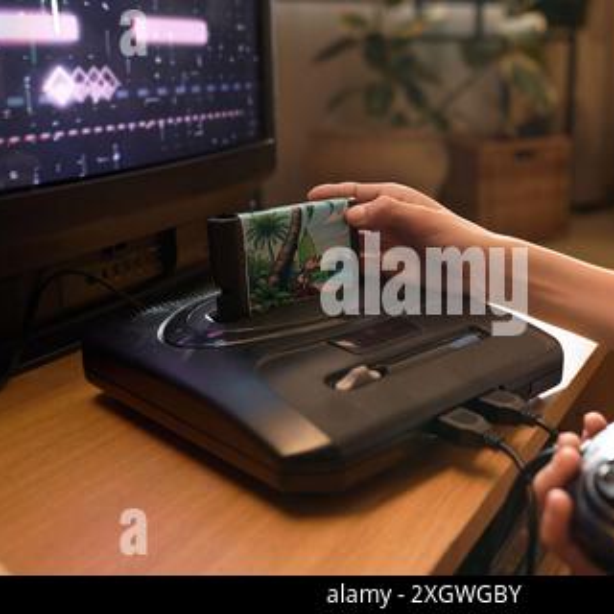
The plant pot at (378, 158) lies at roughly 9.0 feet from the camera.
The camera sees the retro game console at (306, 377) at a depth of 2.8 feet.
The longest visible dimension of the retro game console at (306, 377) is 1.0 feet.
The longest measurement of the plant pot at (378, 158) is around 1.0 feet.
